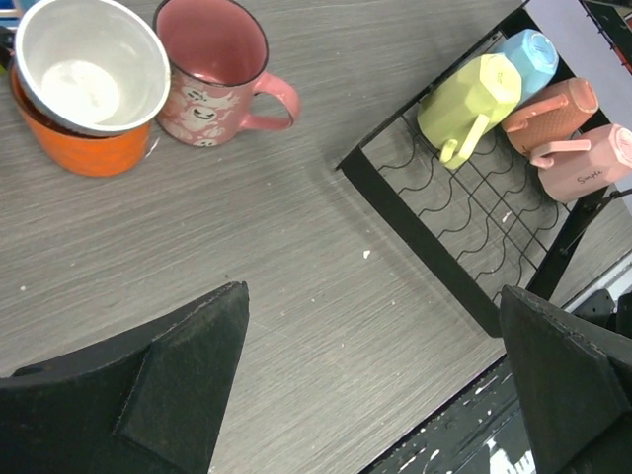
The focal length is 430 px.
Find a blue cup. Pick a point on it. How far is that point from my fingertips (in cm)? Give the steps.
Where the fingertips would meet: pixel (372, 291), depth ≈ 14.9 cm
Blue cup: pixel (526, 48), depth ≈ 49.8 cm
Forward = object depth - fingertip depth = 49.8 - 14.9 = 34.9 cm
Right of the fingertips ≈ 17.5 cm
Down from the fingertips ≈ -24.2 cm
Distance = sqrt(forward^2 + right^2 + down^2) = sqrt(34.9^2 + 17.5^2 + (-24.2)^2) = 45.9 cm
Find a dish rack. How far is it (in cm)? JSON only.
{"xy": [492, 236], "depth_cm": 55.2}
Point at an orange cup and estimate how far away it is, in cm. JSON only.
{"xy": [99, 157], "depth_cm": 33.5}
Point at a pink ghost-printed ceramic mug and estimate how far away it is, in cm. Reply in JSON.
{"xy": [209, 34], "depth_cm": 37.3}
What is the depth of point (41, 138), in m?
0.324
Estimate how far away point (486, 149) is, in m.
0.587
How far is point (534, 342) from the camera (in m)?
0.115
